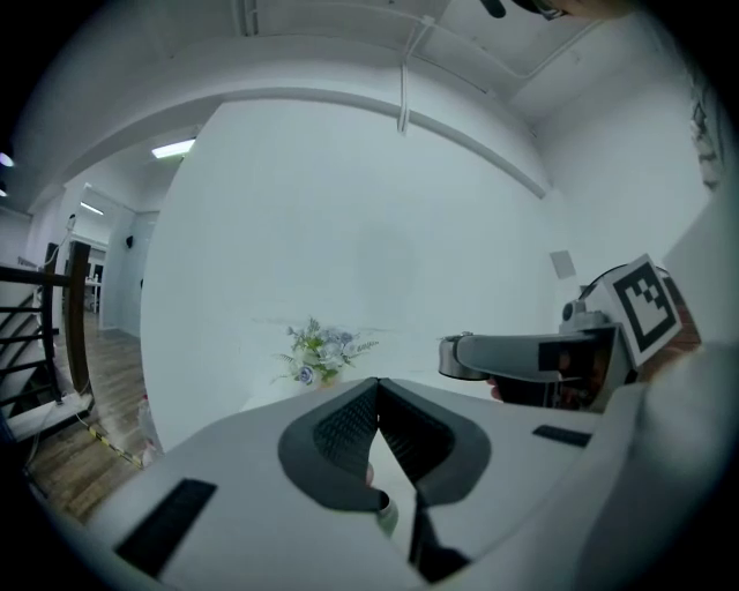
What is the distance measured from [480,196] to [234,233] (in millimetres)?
1139

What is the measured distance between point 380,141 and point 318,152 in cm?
29.9

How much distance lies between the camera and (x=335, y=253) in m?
0.590

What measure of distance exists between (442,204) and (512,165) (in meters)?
0.783

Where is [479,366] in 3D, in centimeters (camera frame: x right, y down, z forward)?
(7.9, 5.4, 11.1)

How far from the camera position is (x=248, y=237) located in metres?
0.528

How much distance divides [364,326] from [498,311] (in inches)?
25.47

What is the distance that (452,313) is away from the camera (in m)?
0.671

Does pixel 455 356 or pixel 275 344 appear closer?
pixel 455 356

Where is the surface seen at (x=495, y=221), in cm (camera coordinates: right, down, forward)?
(66.1, -38.7, 77.6)

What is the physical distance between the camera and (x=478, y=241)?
0.730 meters

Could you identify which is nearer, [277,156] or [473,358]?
[473,358]

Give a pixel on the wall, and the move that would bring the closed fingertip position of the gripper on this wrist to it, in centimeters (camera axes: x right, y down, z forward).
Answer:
(381,232), offset (2.9, -28.1, 51.9)

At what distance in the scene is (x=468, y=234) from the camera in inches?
28.28

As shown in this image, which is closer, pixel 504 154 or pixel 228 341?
pixel 228 341

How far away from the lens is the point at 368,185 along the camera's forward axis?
63.2 cm

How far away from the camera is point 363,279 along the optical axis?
1.985 feet

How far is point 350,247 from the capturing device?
1.975 feet
